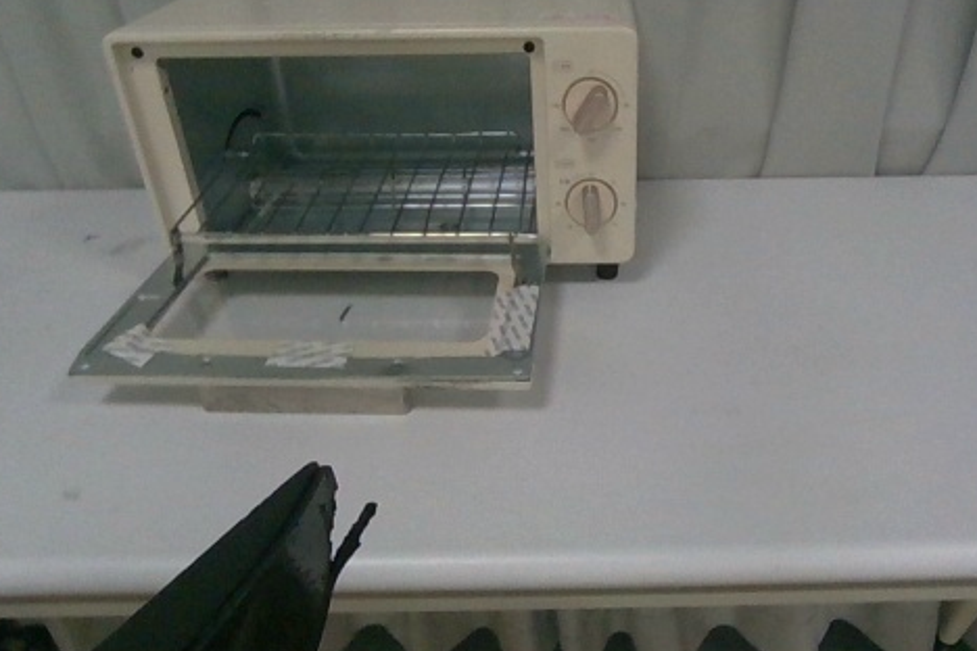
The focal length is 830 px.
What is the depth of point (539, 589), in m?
0.410
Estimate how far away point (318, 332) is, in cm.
58.0
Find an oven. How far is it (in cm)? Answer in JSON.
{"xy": [376, 153], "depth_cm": 73.8}
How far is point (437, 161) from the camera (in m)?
0.733
